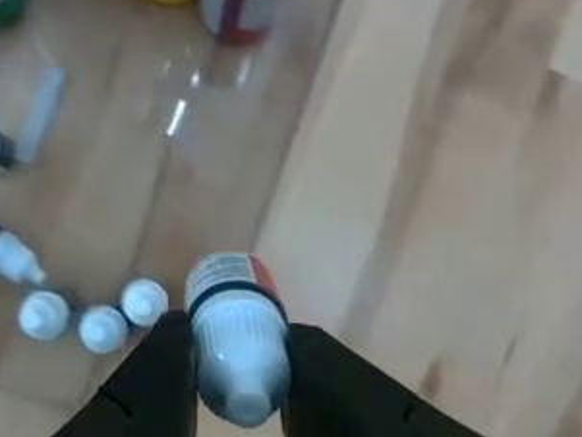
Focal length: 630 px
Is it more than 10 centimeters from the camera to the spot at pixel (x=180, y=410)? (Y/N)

N.

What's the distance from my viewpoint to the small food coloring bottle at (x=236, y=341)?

Approx. 9.6 centimeters.

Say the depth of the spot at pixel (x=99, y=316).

Approx. 22.5 centimeters.

